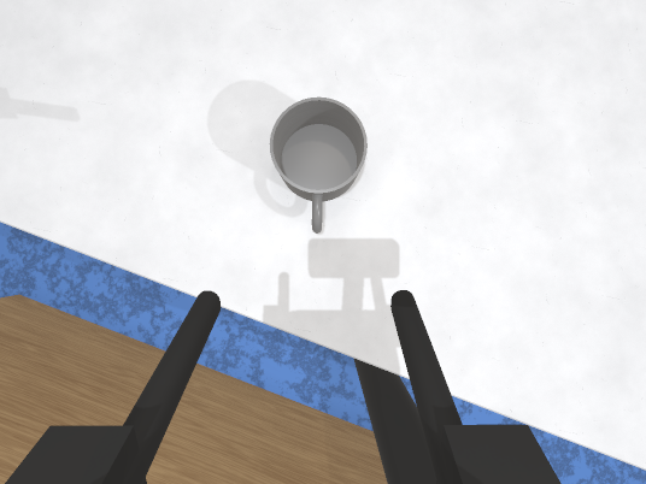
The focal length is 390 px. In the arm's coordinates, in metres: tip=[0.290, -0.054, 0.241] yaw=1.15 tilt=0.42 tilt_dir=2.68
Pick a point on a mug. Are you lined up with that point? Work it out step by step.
Mug: at (318, 151)
Going straight down, the gripper lands at: (315, 262)
Error right in the picture ~ 0.005 m
Error up in the picture ~ 0.126 m
Picture right, in the arm's axes = (cos(yaw), sin(yaw)) = (cos(1.15), sin(1.15)) = (0.408, 0.913)
Picture up, in the arm's axes = (-sin(yaw), cos(yaw)) = (-0.913, 0.408)
Move = error right * picture right + error up * picture up = 0.005 * (0.408, 0.913) + 0.126 * (-0.913, 0.408) = (-0.113, 0.056) m
Goal = tip + move = (0.290, -0.054) + (-0.113, 0.056) = (0.177, 0.002) m
Length of the move = sqrt((-0.113)**2 + 0.056**2) = 0.126 m
Lined up (within 0.02 m)? 0.126 >= 0.02, so no
